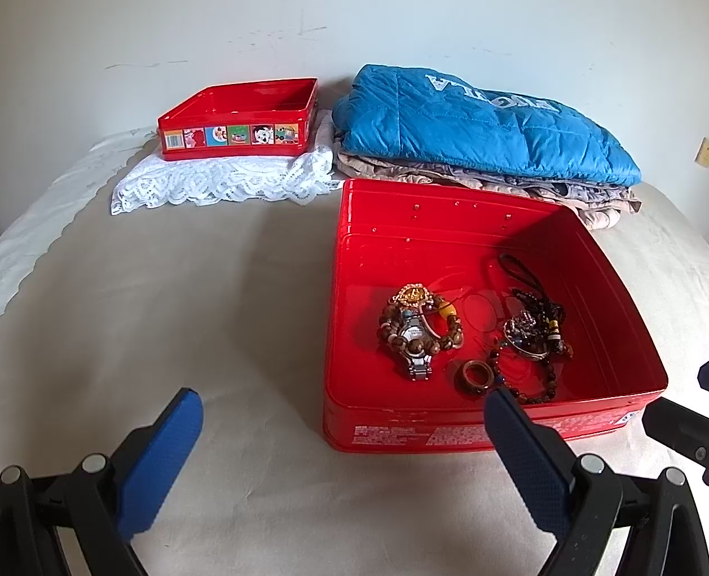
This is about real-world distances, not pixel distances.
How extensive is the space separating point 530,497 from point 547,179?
472 mm

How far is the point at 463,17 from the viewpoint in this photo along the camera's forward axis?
1.590ft

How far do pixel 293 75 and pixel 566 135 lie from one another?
0.50 metres

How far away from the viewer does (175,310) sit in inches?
10.89

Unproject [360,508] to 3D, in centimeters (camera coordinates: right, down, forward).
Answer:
(0.4, 13.2, 17.9)

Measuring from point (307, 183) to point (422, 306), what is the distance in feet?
0.74

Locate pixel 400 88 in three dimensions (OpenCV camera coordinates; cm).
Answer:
(6.6, -27.9, 42.6)

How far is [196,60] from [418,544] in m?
0.81

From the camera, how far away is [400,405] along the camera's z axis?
0.23 metres

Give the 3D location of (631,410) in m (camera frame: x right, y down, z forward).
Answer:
(0.203, 0.087, 0.180)

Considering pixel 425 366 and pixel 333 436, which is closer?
pixel 333 436

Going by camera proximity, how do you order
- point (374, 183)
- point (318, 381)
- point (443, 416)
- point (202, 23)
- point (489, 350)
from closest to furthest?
point (443, 416) → point (318, 381) → point (489, 350) → point (374, 183) → point (202, 23)

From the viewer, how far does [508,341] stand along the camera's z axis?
0.883 feet

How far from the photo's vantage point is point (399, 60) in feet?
1.83

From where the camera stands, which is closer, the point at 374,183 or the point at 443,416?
the point at 443,416

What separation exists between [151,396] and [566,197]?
0.52 meters

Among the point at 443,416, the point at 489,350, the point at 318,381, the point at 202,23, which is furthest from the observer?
the point at 202,23

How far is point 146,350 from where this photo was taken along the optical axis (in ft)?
0.80

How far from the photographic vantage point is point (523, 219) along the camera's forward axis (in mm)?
342

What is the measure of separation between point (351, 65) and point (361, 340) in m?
0.56

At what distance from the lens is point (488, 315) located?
0.973 ft

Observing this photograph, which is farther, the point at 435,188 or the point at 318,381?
the point at 435,188

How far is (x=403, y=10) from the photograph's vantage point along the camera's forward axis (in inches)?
19.08
